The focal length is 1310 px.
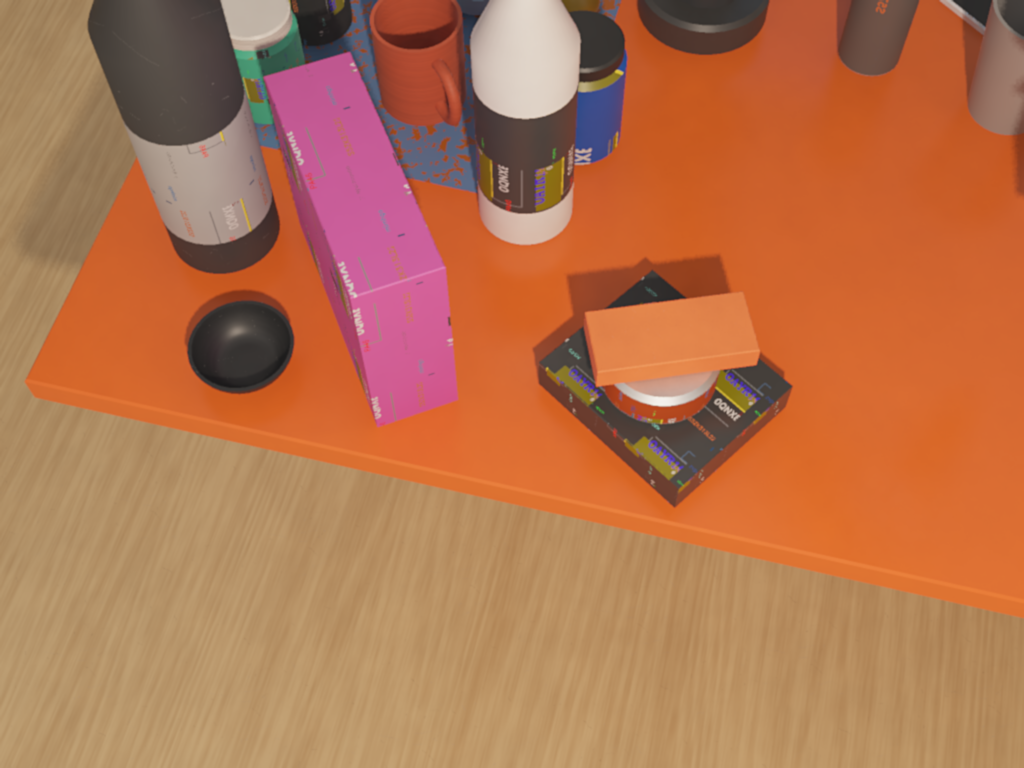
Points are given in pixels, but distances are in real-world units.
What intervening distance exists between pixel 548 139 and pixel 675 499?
10.74 inches

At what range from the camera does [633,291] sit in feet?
3.243

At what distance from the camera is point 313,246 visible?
0.993m

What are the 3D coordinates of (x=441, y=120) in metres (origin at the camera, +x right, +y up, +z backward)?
(-0.060, 0.223, -1.112)

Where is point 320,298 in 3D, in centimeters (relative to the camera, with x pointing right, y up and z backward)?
(-15.0, 6.7, -102.8)

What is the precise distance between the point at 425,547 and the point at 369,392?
2.308 feet

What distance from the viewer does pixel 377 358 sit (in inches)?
35.08

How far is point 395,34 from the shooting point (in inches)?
43.58

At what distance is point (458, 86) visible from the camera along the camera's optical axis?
3.597ft

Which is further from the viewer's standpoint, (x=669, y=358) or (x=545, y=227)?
(x=545, y=227)

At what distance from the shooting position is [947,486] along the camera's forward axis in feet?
3.092

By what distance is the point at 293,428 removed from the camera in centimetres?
97.1

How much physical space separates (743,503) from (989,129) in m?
0.416

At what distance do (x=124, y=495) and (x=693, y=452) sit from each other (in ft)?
3.131

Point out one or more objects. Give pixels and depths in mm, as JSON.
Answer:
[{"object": "box", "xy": [366, 237], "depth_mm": 844}, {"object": "bowl", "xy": [241, 347], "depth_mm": 1002}]

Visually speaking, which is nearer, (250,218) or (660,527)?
(660,527)

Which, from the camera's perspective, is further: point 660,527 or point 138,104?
point 660,527

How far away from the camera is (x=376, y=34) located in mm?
1047
